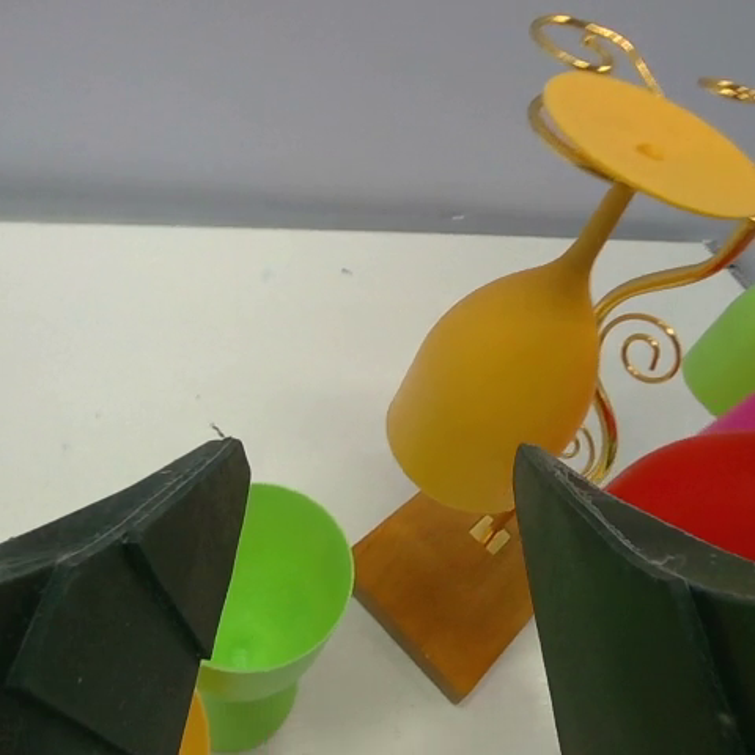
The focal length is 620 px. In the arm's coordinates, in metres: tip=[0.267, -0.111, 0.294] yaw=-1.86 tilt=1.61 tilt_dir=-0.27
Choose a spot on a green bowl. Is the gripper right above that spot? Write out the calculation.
Green bowl: pixel (293, 573)
Where the gripper would land: (265, 723)
Offset right in the picture ≈ -0.004 m
Offset up in the picture ≈ 0.039 m
Picture right, in the arm's axes = (cos(yaw), sin(yaw)) = (cos(-1.86), sin(-1.86)) = (-0.285, -0.958)
Picture up, in the arm's axes = (-sin(yaw), cos(yaw)) = (0.958, -0.285)
Move = offset right * picture right + offset up * picture up = -0.004 * (-0.285, -0.958) + 0.039 * (0.958, -0.285) = (0.039, -0.007) m
Target = tip + move = (0.267, -0.111) + (0.039, -0.007) = (0.306, -0.118) m
Distance to move = sqrt(0.039^2 + (-0.007)^2) = 0.040 m
Lined up (within 0.02 m)? 0.040 >= 0.02, so no
